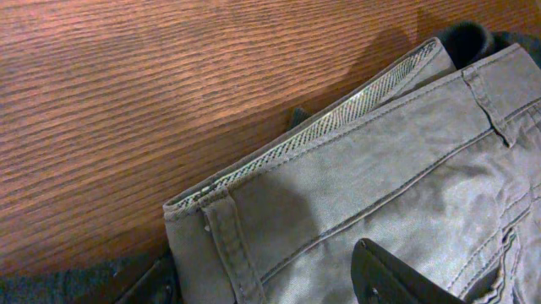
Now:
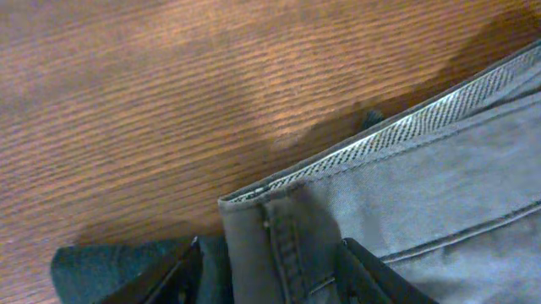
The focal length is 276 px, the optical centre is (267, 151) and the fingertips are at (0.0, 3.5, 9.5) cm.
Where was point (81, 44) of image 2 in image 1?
out of view
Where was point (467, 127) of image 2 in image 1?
[371, 119]
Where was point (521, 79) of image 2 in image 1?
[402, 82]
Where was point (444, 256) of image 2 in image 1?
[365, 224]
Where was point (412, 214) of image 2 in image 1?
[341, 193]
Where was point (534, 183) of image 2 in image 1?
[416, 160]
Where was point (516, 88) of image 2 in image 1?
[400, 89]
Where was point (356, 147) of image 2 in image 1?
[293, 141]
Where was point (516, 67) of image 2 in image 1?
[398, 73]
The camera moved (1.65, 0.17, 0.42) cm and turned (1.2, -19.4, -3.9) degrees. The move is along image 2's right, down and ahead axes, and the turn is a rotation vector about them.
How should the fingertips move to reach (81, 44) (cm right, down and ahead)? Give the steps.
In image 1: out of view, so can't triangulate
Depth by eye ≈ 11.8 cm
Right of the camera ≈ -8.1 cm
Down from the camera ≈ -4.7 cm
From the fingertips = (right, down, depth) - fingertips = (-8.1, -4.7, 11.8) - (0.0, 3.5, 9.5) = (-8.1, -8.2, 2.3) cm
Would closing now pinch that exact spot? no
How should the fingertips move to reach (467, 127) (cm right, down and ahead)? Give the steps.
In image 1: (371, 119)
Lens distortion: small
Without the rotation = (371, 119) rotated by (-1.2, 19.4, 3.9) degrees = (501, 131)
Parallax in x = 501 - 467 = 34 px
Pixels from centre = 501 - 267 = 234 px
Depth = (focal length * move right - pixels from centre * move ahead) / parallax = (276 * 1.65 - 234 * 0.42) / 34 = (455.4 - 98.28) / 34 = 357.12 / 34 = 10.5 cm
Right of the camera = (x - centre x) * depth / focal length = (467 - 267) * 10.5 / 276 = 7.6 cm
Down from the camera = (y - centre y) * depth / focal length = (127 - 151) * 10.5 / 276 = -0.9 cm
From the fingertips = (right, down, depth) - fingertips = (7.6, -0.9, 10.5) - (0.0, 3.5, 9.5) = (7.6, -4.4, 1.0) cm
Would closing now pinch that exact spot? no
